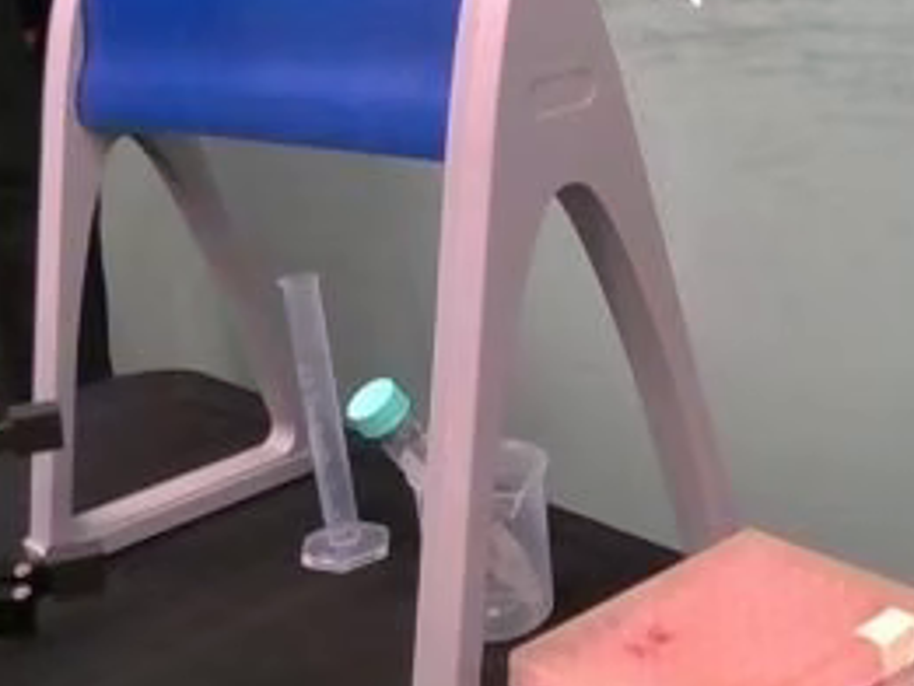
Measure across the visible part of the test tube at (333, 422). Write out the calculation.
True size ≈ 11.6 cm
Endpoints: (325, 317), (346, 568)
Size in pixels = √((346 − 325)² + (568 − 317)²) = 252 px
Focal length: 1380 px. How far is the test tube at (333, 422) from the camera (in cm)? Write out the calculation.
Distance = focal length × true size / size in pixels = 1380 × 11.6 / 252 = 63.5 cm
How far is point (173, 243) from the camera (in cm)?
147.1
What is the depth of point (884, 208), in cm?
76.8
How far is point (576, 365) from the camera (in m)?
1.01
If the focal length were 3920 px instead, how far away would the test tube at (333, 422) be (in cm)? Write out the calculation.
Distance = focal length × true size / size in pixels = 3920 × 11.6 / 252 = 180.4 cm
